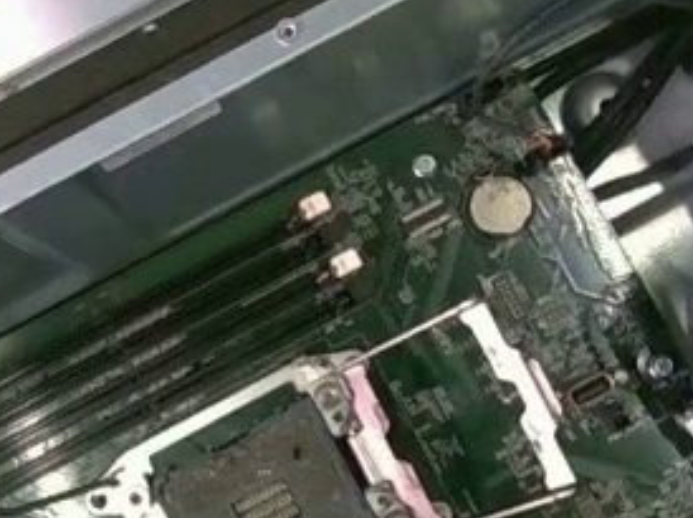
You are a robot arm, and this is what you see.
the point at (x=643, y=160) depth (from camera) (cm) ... 35.8
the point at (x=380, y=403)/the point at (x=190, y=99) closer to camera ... point at (x=190, y=99)
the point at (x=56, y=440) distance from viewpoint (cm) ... 31.9
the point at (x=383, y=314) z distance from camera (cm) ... 33.0
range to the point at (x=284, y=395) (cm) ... 32.3
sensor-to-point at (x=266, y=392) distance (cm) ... 32.3
